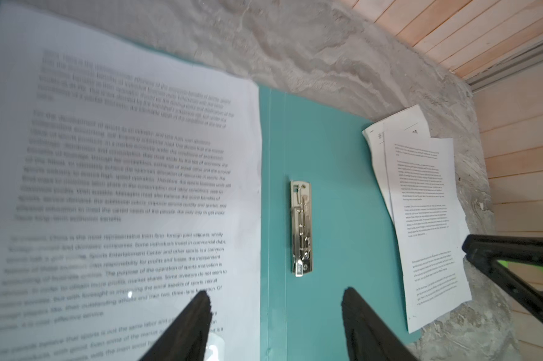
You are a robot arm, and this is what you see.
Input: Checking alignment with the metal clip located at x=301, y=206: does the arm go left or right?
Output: The metal clip located at x=301, y=206? right.
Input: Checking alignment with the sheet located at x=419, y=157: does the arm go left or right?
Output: The sheet located at x=419, y=157? right.
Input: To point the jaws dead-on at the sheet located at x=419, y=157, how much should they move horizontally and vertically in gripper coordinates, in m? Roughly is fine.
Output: The sideways and vertical offset from the gripper's axis to the sheet located at x=419, y=157 is 0.28 metres to the right and 0.05 metres down.
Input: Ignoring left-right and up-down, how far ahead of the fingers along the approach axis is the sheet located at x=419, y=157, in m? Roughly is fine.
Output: 0.30 metres in the pointing direction.
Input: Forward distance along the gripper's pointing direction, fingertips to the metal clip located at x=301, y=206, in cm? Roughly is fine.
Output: Close to 14 centimetres.
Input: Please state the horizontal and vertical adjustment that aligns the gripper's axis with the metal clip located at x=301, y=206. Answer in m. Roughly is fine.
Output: The gripper should go 0.03 metres to the right and 0.04 metres down.
